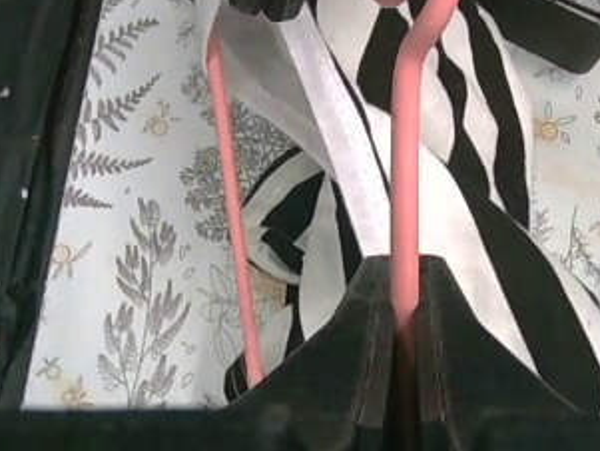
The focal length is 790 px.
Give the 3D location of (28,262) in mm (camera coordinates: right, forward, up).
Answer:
(-122, 379, -16)

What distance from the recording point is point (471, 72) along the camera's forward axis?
0.31 meters

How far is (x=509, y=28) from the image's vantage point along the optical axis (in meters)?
0.36

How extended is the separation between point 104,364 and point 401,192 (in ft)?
0.91

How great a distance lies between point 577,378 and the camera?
0.750 feet

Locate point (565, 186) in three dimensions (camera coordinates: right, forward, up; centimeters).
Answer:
(13.4, 38.1, 1.9)

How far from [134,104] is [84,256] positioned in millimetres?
76

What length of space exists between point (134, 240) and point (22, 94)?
0.09 meters

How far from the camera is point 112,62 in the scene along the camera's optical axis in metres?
0.40

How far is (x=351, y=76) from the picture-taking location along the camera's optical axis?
0.719 ft

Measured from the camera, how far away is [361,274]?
0.431 feet

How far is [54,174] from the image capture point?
38.7 centimetres

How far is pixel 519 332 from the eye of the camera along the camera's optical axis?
0.726 ft

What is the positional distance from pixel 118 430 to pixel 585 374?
220mm

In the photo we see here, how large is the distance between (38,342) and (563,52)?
0.897 ft

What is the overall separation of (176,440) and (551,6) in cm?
33.3

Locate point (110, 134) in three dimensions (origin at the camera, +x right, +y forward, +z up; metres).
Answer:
(-0.089, 0.388, 0.044)

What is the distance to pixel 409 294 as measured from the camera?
0.12 metres
